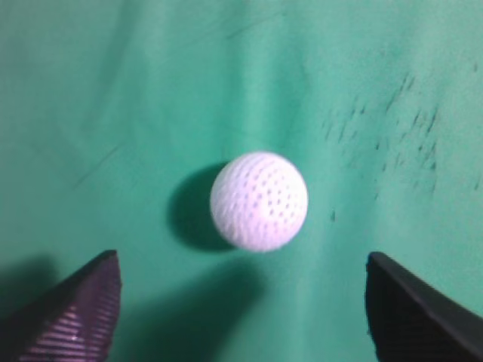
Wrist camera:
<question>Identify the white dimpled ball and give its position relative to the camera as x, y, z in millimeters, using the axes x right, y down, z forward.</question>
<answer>(6, 12, 138)</answer>
